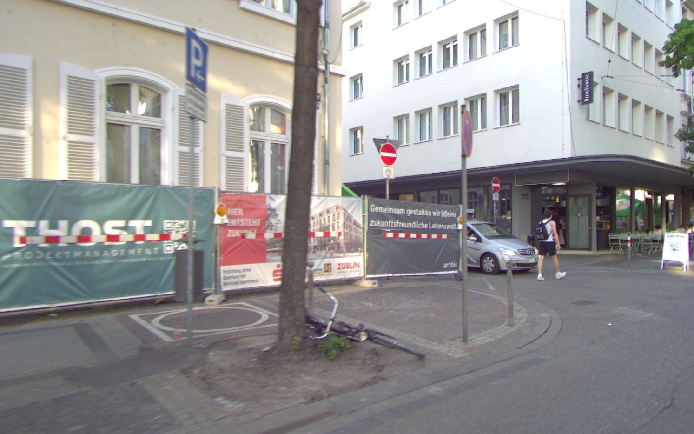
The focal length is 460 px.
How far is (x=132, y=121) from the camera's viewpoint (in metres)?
8.23

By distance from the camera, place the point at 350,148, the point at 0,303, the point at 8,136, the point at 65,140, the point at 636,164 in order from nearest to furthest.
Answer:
the point at 0,303
the point at 8,136
the point at 65,140
the point at 636,164
the point at 350,148

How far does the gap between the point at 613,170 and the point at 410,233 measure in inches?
542

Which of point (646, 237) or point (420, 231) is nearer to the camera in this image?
point (420, 231)

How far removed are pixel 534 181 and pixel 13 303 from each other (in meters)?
18.2

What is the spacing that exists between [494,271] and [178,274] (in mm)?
10326

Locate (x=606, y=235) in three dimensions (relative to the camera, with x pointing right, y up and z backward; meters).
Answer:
(11.99, -0.83, -21.23)

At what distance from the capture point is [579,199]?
66.0 ft

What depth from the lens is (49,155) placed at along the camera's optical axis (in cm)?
730

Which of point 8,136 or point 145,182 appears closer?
point 8,136

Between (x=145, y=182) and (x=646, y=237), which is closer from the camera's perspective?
(x=145, y=182)

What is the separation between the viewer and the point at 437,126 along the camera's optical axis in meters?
23.4

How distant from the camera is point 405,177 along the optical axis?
76.6ft

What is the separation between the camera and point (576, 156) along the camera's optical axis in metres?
16.7

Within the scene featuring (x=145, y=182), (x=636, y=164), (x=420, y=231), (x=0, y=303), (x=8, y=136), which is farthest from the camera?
(x=636, y=164)

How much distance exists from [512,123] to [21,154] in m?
18.1

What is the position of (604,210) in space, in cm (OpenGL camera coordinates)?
(1301, 34, -2328)

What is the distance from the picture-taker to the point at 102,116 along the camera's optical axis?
7.77 m

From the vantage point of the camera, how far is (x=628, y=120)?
71.6ft

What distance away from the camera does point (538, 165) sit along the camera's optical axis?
18667 millimetres

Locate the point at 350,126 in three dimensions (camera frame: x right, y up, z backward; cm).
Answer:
(22, 543, -2892)

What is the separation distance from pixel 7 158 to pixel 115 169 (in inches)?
60.5

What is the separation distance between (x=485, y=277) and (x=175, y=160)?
8466mm
